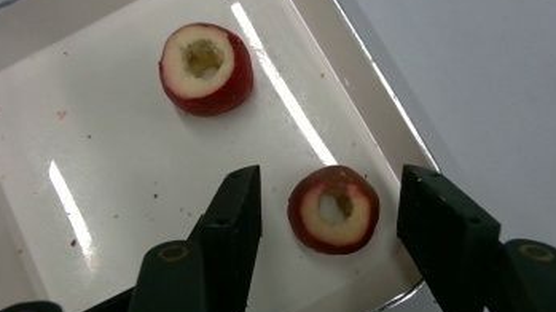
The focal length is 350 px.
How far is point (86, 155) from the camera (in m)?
0.129
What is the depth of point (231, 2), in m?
0.135
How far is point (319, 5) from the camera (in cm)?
12.3
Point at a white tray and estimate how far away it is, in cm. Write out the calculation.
Pixel: (110, 166)
Opposite edges: (28, 276), (388, 92)
Apparent span = √((388 − 28)² + (276 − 92)²) = 404 px
Physical span ≈ 14.3 cm
Distance from the camera = focal length × physical span ÷ apparent span = 350 × 14.3 ÷ 404 = 12.4 cm
